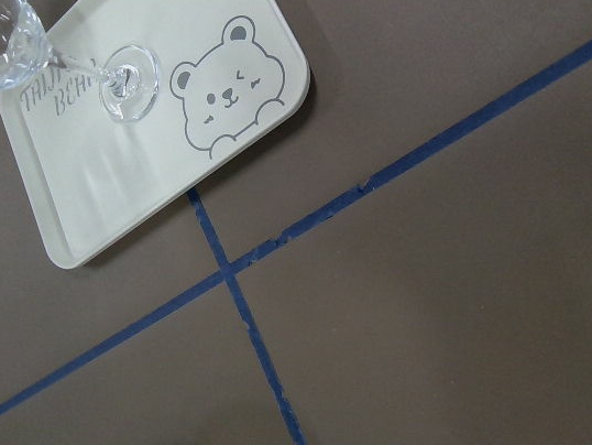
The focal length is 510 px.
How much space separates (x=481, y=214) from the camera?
0.322 metres

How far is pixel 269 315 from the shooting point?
1.280ft

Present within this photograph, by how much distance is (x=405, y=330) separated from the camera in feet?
1.124

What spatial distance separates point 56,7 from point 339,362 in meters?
0.440

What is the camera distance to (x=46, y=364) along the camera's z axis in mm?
502

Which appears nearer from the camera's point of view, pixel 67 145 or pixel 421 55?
pixel 421 55

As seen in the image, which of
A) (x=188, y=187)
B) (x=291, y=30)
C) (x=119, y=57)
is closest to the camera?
(x=291, y=30)

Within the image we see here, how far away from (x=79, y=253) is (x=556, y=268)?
1.313 ft

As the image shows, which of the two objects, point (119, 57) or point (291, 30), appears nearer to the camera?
point (291, 30)

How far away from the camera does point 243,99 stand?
0.402 metres

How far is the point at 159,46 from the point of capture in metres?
0.443

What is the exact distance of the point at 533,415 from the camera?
30.7cm

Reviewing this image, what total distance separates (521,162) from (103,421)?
409 millimetres

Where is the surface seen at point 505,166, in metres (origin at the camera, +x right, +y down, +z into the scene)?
(0.131, -0.035, 0.315)

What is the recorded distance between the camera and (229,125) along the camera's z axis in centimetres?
40.8

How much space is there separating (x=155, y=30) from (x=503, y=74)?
0.296m

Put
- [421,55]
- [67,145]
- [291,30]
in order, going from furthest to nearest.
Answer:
1. [67,145]
2. [291,30]
3. [421,55]

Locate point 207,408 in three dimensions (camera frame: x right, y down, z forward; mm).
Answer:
(-71, 149, 414)

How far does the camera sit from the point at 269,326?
390mm

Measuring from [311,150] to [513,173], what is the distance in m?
0.140

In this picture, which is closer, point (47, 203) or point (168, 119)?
point (168, 119)

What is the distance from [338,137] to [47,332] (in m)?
0.348

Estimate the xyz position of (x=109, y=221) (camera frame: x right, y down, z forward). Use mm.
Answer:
(-170, -1, 465)
